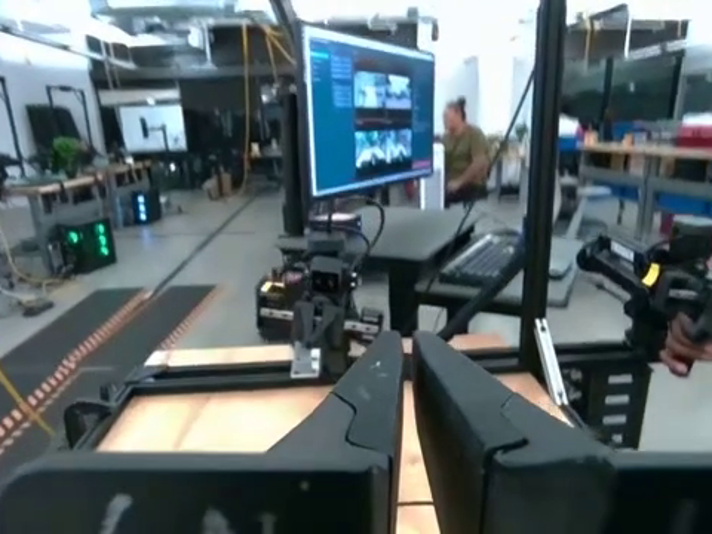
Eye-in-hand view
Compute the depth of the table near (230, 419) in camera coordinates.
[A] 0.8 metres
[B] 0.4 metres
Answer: A
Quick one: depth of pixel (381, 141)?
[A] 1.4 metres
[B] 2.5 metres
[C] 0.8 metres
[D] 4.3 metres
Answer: A
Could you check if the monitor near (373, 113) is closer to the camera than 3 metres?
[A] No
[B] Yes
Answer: B
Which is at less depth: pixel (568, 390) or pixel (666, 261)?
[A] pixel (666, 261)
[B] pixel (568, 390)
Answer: A
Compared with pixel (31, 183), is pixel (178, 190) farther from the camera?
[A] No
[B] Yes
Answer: B
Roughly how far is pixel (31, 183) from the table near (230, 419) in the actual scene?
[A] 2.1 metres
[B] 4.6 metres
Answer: B
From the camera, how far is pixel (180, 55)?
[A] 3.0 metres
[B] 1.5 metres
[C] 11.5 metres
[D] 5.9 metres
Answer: D
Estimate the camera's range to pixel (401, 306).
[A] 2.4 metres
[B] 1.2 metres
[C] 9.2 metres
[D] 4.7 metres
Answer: B
